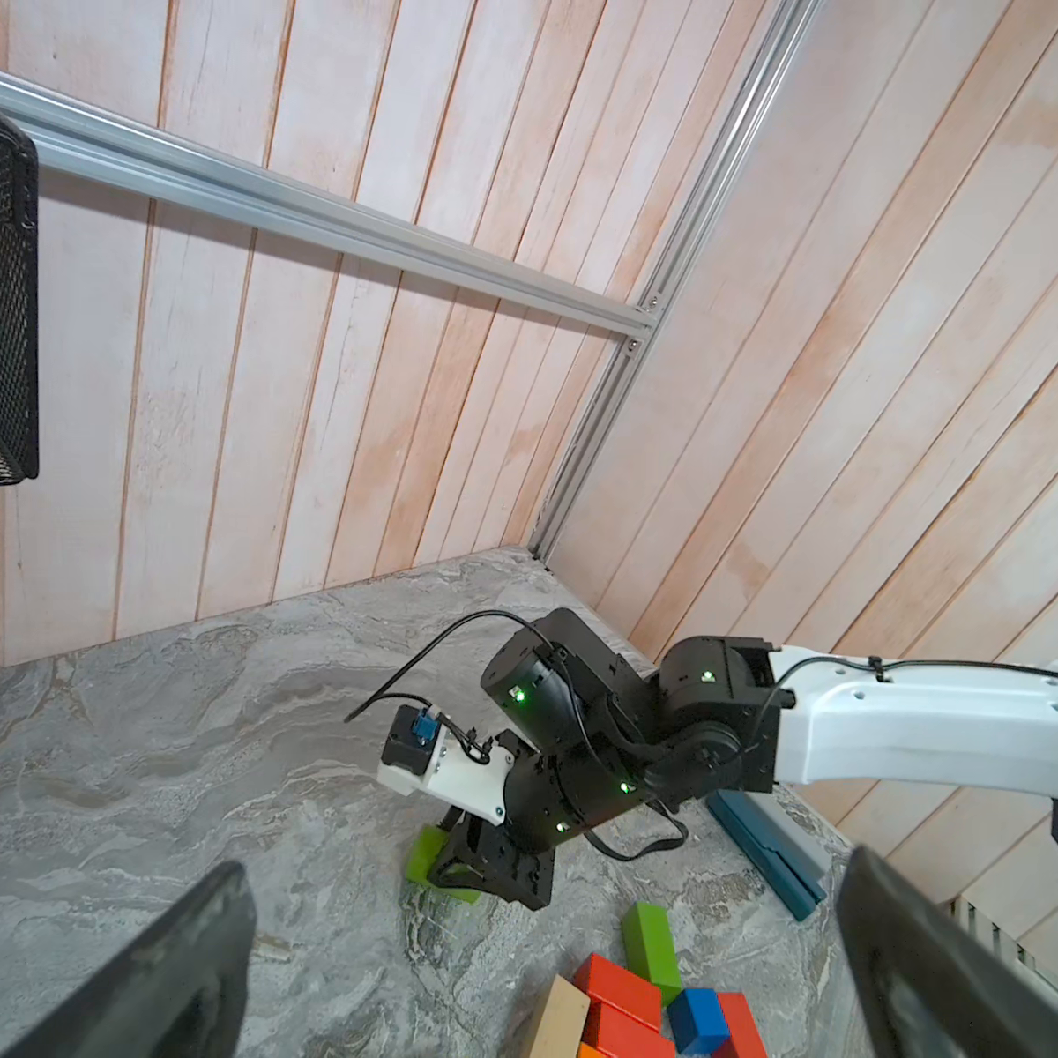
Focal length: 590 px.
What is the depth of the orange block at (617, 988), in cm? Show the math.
Actual size ≈ 6.5 cm
Opposite edges: (579, 969), (662, 1012)
Size in the image = √((662 − 579)² + (1012 − 969)²) = 93 px
Depth = focal length × actual size / size in the image = 590 × 6.5 / 93 = 41.2 cm
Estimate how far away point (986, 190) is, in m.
0.644
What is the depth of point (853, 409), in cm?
73.9
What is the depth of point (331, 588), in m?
0.679
